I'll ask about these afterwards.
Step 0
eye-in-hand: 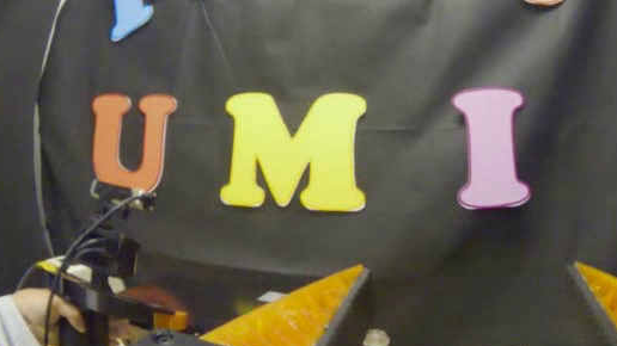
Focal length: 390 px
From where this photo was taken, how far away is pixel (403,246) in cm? About 84.6 cm
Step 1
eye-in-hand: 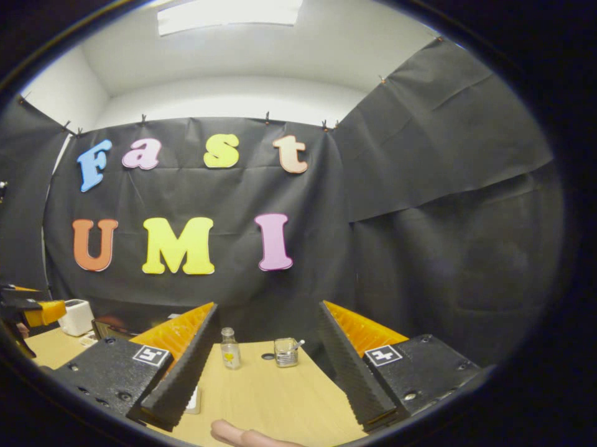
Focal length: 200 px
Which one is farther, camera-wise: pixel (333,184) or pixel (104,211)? Pixel (333,184)
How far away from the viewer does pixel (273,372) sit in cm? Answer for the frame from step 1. About 47.2 cm
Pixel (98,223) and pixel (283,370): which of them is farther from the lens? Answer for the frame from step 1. Pixel (98,223)
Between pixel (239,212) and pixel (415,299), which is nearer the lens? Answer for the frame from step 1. Pixel (415,299)
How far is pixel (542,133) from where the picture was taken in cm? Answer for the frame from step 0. About 75.1 cm
